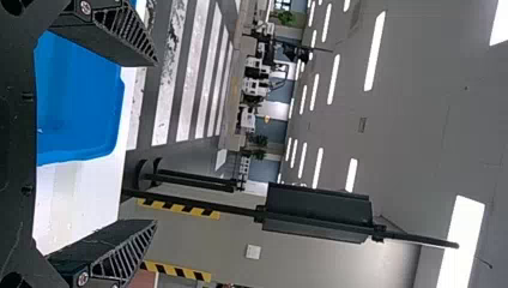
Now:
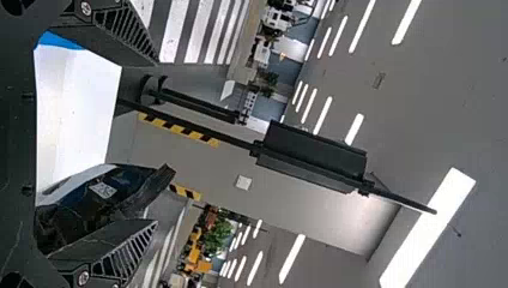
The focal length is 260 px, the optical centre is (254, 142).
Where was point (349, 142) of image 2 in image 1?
[350, 188]
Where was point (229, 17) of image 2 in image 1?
[212, 93]
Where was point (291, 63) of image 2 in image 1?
[277, 122]
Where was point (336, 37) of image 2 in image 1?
[312, 93]
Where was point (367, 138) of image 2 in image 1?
[366, 182]
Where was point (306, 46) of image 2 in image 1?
[287, 105]
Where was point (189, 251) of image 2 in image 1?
out of view
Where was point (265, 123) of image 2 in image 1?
[263, 184]
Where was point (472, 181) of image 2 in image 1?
[482, 205]
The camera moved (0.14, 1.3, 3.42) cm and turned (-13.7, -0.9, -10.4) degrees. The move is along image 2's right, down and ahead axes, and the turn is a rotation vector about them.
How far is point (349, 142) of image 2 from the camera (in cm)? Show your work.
In image 1: (350, 188)
Lens distortion: small
Without the rotation = (350, 188) rotated by (13.7, 0.9, 10.4) degrees = (348, 142)
Shift in x = 348 - 349 = -1 px, too small to triangulate
Depth: about 423.5 cm
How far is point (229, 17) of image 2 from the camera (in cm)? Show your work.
In image 1: (212, 93)
Lens distortion: small
Without the rotation = (212, 93) rotated by (13.7, 0.9, 10.4) degrees = (229, 18)
Shift in y = 18 - 17 = 1 px, too small to triangulate
Depth: about 439.5 cm
